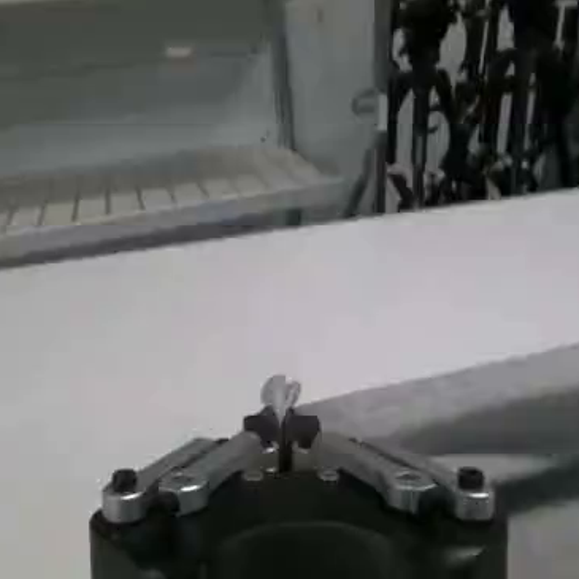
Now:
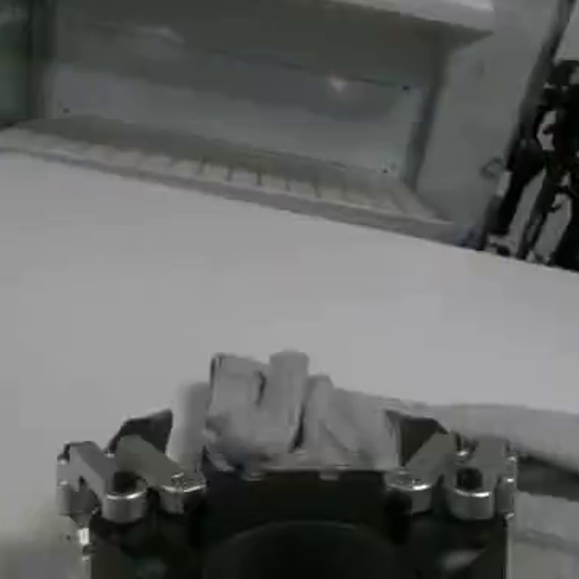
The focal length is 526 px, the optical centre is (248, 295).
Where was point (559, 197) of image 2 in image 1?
[432, 117]
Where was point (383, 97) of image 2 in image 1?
[232, 66]
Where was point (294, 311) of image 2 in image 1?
[241, 393]
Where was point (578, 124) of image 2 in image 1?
[429, 35]
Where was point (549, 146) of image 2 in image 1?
[407, 67]
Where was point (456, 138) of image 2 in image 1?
[319, 89]
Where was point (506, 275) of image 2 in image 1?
[427, 235]
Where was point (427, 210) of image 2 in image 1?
[316, 169]
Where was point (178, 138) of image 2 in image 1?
[38, 179]
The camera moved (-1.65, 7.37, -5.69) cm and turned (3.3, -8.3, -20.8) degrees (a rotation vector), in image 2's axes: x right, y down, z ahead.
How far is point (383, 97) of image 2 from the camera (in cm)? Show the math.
Match in image 1: (232, 66)
Lens distortion: small
Without the rotation = (232, 66) rotated by (-3.3, 8.3, 20.8) degrees = (383, 120)
Shift in y = 120 - 97 = 23 px
Pixels from centre = 120 - 295 = -175 px
Depth = (focal length * move down - pixels from centre * move ahead) / shift = (526 * 7.37 - (-175) * (-5.69)) / 23 = (3876.62 - 995.75) / 23 = 2880.87 / 23 = 125.3 cm
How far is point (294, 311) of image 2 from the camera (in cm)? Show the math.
Match in image 1: (241, 393)
Lens distortion: small
Without the rotation = (241, 393) rotated by (-3.3, 8.3, 20.8) degrees = (276, 429)
Shift in y = 429 - 311 = 118 px
Pixels from centre = 429 - 295 = 134 px
Depth = (focal length * move down - pixels from centre * move ahead) / shift = (526 * 7.37 - 134 * (-5.69)) / 118 = (3876.62 - (-762.46)) / 118 = 4639.08 / 118 = 39.3 cm
